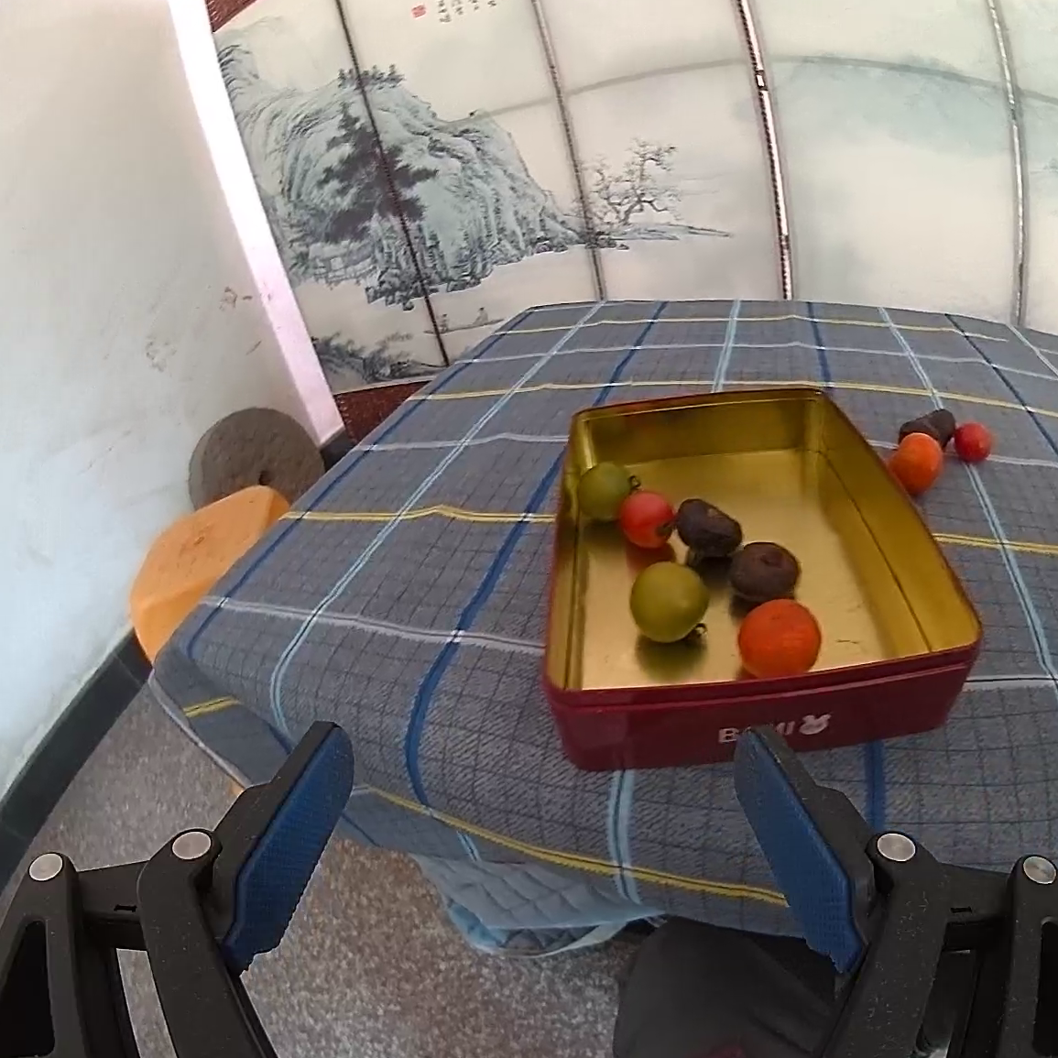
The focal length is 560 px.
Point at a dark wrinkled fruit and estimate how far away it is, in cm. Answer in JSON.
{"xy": [765, 572], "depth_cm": 25.6}
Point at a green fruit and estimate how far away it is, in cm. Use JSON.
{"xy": [668, 597], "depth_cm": 24.6}
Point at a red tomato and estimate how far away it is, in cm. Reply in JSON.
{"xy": [648, 519], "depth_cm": 30.0}
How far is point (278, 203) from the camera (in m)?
1.285
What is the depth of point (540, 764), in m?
0.231
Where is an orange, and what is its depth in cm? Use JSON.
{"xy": [779, 639], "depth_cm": 21.5}
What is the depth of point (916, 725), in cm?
18.9
